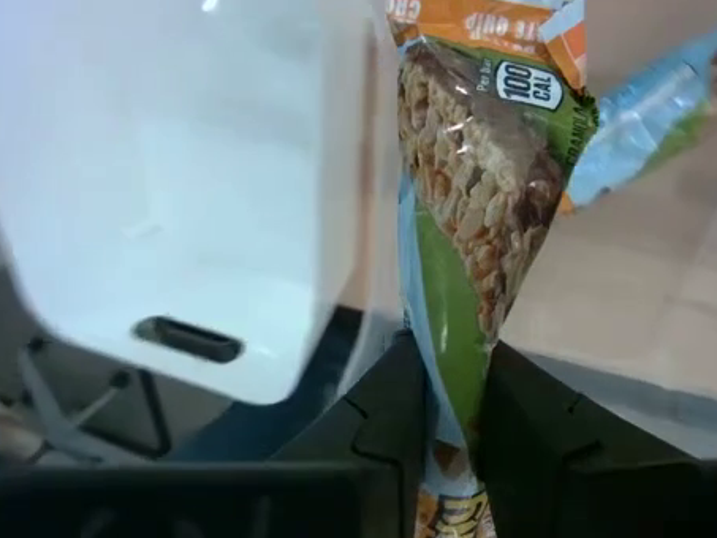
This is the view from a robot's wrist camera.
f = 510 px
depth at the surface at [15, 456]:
200.1 cm
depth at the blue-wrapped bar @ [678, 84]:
15.5 cm
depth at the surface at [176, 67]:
24.8 cm
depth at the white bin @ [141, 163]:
27.2 cm
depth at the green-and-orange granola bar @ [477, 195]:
8.1 cm
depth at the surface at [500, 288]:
8.3 cm
